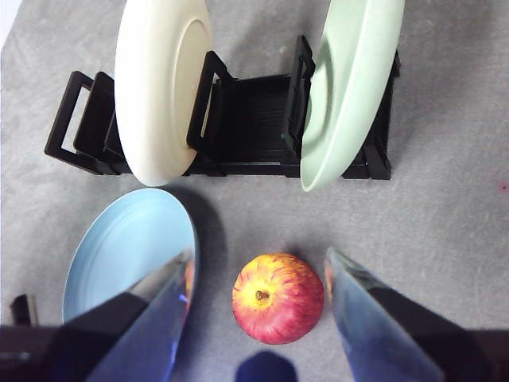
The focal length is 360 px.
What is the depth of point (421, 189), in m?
0.307
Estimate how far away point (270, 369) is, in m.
0.319
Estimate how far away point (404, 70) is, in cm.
34.7
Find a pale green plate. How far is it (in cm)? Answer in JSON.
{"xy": [350, 88], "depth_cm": 18.5}
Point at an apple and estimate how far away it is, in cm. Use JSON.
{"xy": [277, 298], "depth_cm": 26.8}
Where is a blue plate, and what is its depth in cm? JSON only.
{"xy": [128, 247], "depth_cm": 43.6}
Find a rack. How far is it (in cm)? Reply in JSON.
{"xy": [247, 128], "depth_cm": 40.8}
